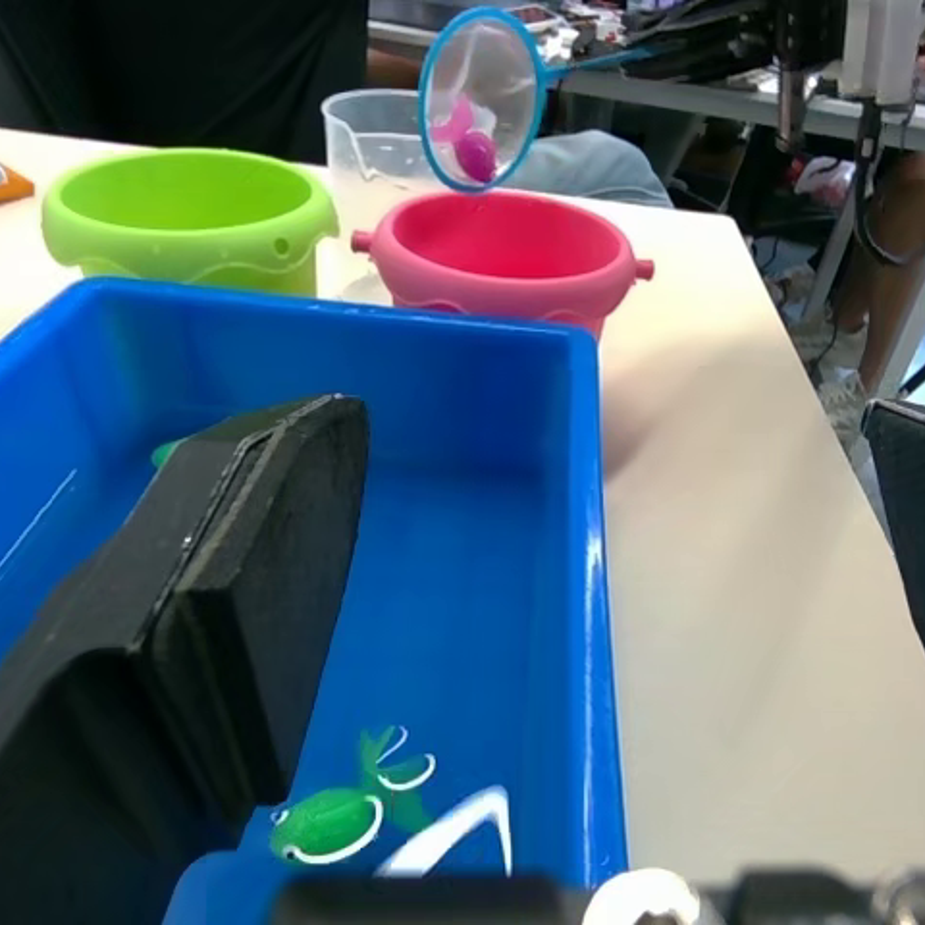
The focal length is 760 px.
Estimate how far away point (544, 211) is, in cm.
37.2
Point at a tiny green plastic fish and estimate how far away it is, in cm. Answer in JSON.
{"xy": [334, 823], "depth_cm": 18.8}
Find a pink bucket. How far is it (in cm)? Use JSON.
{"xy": [496, 255], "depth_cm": 38.4}
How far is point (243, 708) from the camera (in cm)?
6.4
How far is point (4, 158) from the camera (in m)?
0.588
